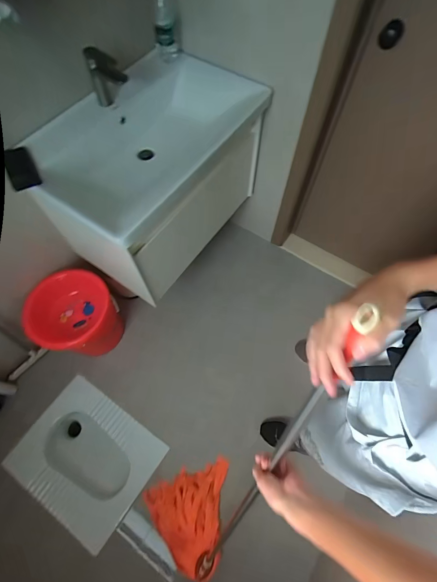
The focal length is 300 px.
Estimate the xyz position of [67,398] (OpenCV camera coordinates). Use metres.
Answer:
(-0.698, 0.498, 1.395)

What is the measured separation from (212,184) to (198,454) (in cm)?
119.0

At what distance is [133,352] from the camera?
1506mm

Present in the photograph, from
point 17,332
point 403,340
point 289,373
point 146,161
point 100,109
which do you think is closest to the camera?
point 403,340

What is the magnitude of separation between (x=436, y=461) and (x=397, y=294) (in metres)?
0.18

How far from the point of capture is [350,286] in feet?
5.34

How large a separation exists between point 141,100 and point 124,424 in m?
1.32

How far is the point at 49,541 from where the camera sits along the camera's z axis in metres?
1.45

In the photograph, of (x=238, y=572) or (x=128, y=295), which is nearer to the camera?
(x=128, y=295)

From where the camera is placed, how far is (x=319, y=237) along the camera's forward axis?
1718 mm

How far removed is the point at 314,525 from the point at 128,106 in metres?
1.21

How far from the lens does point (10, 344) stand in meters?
1.35

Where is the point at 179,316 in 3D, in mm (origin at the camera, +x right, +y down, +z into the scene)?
(-202, 131, 1560)

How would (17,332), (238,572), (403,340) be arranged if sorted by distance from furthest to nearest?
1. (238,572)
2. (17,332)
3. (403,340)

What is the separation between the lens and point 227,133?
42.11 inches

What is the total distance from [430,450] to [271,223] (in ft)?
4.87

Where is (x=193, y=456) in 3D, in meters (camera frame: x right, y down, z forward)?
(-0.110, 0.736, 1.333)

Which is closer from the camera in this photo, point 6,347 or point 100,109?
point 100,109

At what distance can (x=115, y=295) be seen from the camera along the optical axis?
153.2 cm

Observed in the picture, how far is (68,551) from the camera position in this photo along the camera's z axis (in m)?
1.48

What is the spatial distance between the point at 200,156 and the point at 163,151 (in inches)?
5.33

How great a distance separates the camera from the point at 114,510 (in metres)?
1.23

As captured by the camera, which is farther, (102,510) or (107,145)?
(102,510)
